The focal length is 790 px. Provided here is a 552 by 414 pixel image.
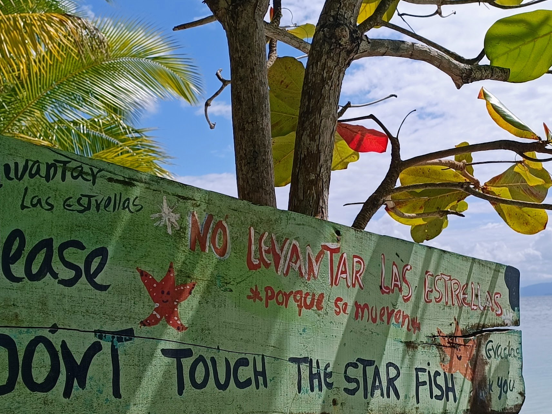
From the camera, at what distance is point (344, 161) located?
1557 mm

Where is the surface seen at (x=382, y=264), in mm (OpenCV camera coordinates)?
(150, 82, 1106)

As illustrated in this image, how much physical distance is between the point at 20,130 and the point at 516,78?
6.77 meters

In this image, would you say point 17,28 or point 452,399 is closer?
point 452,399

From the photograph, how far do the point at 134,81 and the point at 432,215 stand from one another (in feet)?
23.4

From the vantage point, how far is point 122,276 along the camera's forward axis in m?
0.78

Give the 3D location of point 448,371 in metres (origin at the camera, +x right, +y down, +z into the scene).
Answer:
(0.27, 0.26, 1.22)

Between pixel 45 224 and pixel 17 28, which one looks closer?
pixel 45 224

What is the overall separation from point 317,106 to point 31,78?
21.3 ft

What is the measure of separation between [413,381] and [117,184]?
1.87 feet

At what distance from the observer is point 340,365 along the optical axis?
3.33ft

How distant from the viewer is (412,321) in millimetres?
1151

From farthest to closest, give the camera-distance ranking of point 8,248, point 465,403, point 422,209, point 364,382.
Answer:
point 422,209 → point 465,403 → point 364,382 → point 8,248

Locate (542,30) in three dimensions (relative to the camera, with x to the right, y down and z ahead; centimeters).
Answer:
(36, -23, 107)

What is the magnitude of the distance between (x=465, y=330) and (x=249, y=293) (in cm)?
51

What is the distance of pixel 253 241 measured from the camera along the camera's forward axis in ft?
3.01

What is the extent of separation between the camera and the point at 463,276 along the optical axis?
4.22 feet

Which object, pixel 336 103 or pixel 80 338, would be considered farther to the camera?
pixel 336 103

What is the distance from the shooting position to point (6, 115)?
7459 millimetres

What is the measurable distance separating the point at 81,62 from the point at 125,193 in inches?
287

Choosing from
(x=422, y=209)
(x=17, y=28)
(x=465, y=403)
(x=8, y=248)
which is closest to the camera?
(x=8, y=248)

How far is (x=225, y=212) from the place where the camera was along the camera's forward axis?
0.88 metres

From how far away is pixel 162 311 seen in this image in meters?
0.81
